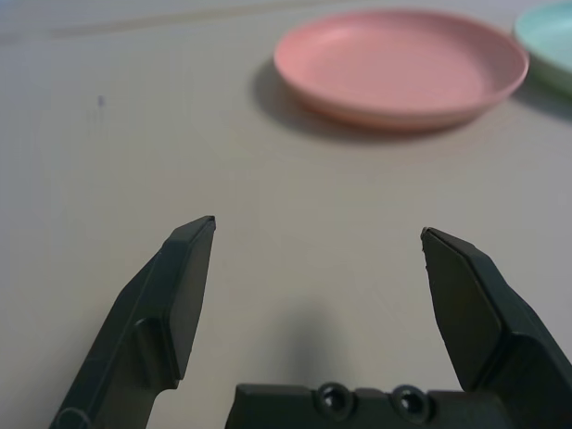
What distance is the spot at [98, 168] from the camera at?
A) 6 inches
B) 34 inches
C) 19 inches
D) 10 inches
D
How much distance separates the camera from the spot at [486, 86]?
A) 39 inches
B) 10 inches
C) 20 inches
B
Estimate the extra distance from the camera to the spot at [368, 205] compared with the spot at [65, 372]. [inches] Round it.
2 inches
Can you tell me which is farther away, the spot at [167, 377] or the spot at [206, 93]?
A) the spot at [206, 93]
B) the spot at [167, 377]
A
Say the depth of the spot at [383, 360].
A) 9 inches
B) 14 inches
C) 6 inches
C
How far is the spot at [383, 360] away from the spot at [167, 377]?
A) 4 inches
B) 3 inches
A
